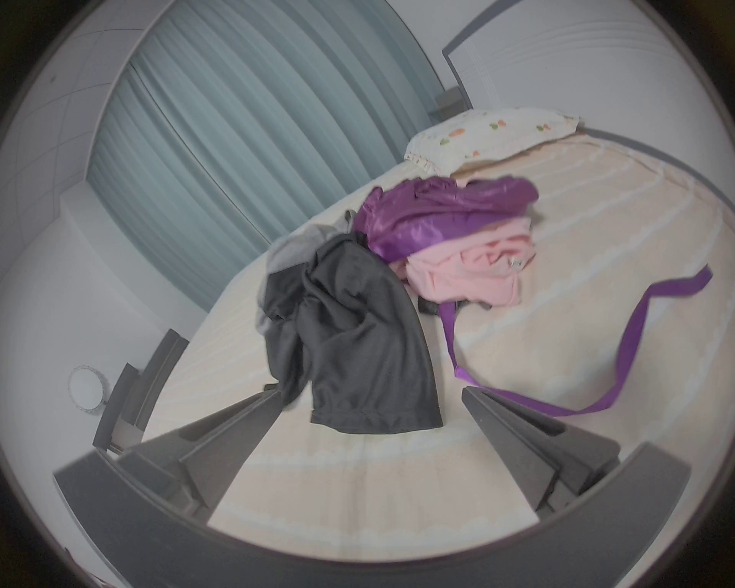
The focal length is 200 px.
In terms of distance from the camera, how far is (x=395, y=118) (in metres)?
1.01

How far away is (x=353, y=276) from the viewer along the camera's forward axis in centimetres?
25.8

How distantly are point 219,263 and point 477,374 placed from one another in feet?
7.40

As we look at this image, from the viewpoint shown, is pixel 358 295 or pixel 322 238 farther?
pixel 322 238

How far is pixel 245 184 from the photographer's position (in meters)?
1.23

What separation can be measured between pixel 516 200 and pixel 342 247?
229 millimetres

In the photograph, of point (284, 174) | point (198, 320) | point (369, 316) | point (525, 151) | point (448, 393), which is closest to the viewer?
point (448, 393)

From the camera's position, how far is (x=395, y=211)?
0.829ft

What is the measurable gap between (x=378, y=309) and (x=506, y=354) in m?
0.14

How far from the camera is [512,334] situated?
15.2cm

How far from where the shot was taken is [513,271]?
0.17 m

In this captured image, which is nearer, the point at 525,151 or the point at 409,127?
the point at 525,151

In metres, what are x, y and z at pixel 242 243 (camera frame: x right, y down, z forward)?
(-1.103, -0.456, 1.566)

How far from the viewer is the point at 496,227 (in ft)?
0.63

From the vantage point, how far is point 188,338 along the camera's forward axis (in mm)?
1919

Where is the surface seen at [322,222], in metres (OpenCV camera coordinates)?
(-0.199, -0.328, 0.863)

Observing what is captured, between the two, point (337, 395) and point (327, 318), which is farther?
point (327, 318)

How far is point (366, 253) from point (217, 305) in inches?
50.27

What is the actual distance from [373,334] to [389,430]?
10.7 centimetres

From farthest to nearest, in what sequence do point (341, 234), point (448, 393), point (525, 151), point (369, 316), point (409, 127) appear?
point (409, 127), point (525, 151), point (341, 234), point (369, 316), point (448, 393)

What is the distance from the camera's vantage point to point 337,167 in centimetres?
119.5

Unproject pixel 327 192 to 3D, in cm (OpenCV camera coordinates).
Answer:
(-28.3, -72.7, 131.3)

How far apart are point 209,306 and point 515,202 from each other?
2956mm
